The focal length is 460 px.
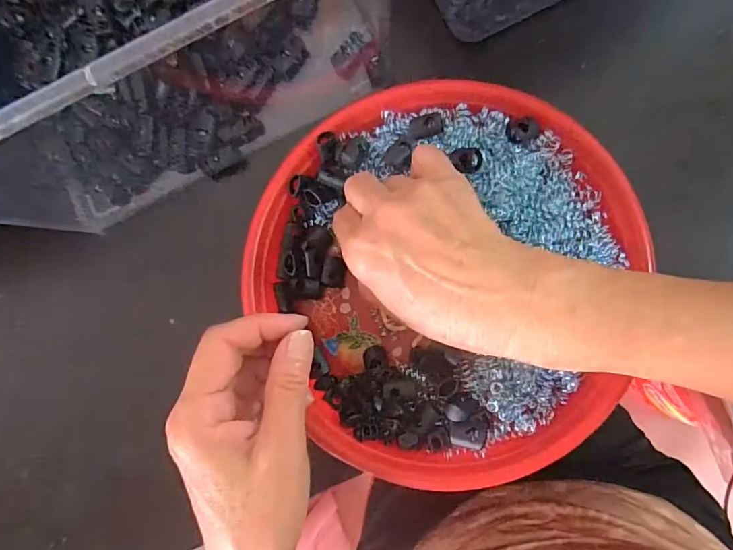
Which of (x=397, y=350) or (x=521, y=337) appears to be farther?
(x=397, y=350)

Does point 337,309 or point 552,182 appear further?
point 337,309

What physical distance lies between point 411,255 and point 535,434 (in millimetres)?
133

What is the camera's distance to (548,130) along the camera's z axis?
0.274 metres

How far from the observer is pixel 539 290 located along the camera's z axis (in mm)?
202

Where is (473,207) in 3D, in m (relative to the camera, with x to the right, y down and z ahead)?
(0.053, -0.033, 0.224)

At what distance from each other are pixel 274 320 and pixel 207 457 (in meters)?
0.070

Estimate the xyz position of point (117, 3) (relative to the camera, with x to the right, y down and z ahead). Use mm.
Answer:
(-170, -187, 335)

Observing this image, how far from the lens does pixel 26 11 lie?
0.368 metres

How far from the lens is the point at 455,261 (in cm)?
21.2

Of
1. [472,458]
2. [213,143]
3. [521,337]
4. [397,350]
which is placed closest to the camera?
[521,337]

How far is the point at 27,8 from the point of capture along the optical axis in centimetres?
36.9

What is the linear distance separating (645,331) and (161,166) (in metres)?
0.322

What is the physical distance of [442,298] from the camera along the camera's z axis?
0.706 feet

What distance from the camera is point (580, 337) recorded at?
0.196 meters

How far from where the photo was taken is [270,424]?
22.3 centimetres

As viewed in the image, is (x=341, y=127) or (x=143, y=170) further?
(x=143, y=170)

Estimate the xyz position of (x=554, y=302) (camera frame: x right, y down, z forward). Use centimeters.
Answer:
(8.4, 1.2, 19.9)

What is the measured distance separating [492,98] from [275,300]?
188mm

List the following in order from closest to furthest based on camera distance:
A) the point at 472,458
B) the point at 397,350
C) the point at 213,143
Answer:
the point at 472,458 → the point at 397,350 → the point at 213,143

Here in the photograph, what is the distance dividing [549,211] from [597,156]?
0.042 meters

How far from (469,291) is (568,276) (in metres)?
0.046

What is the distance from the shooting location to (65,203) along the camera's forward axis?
1.170ft
